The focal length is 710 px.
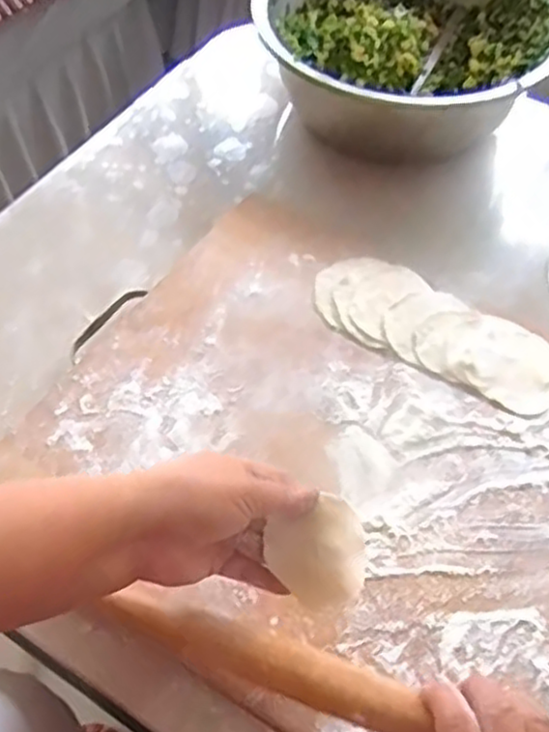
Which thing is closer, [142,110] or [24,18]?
[142,110]

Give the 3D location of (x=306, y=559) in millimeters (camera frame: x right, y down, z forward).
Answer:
(18, 110, 390)

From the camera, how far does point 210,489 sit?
349 millimetres

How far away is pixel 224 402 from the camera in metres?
0.513

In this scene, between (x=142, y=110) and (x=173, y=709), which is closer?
(x=173, y=709)

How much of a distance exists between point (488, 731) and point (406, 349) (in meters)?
0.297

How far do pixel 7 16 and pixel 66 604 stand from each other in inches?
37.21

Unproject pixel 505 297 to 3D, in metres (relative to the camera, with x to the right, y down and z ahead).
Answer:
(0.193, -0.052, 0.619)

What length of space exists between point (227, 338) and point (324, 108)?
26.3cm

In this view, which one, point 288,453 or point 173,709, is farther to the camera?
point 288,453

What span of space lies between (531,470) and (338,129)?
14.15 inches

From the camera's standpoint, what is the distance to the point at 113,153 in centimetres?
71.2

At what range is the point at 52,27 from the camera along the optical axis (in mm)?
1117

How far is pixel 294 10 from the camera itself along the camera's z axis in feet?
2.478

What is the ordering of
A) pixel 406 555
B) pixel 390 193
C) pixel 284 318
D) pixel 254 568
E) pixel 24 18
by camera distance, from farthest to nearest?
pixel 24 18 > pixel 390 193 > pixel 284 318 > pixel 406 555 > pixel 254 568

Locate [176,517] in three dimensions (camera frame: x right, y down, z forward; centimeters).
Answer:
(-4.9, 7.6, 34.3)

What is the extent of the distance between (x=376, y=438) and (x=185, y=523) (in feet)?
0.634

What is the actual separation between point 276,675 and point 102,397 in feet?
0.800

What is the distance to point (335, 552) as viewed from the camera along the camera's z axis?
0.391 metres

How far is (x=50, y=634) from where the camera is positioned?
0.426m

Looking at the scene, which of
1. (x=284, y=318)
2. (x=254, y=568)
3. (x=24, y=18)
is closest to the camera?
(x=254, y=568)

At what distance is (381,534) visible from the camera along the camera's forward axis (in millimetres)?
451

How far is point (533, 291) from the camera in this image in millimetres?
628
